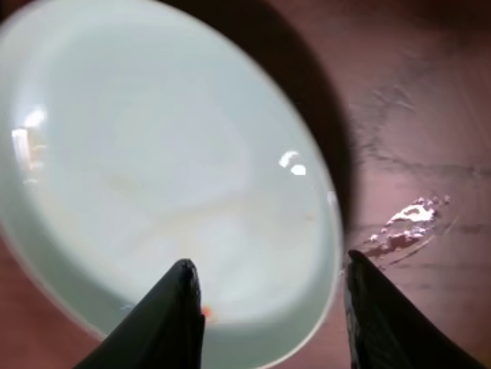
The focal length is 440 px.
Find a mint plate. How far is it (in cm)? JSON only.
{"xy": [146, 164], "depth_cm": 19.8}
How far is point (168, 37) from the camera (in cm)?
16.9
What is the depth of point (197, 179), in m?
0.190
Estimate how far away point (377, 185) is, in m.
0.163
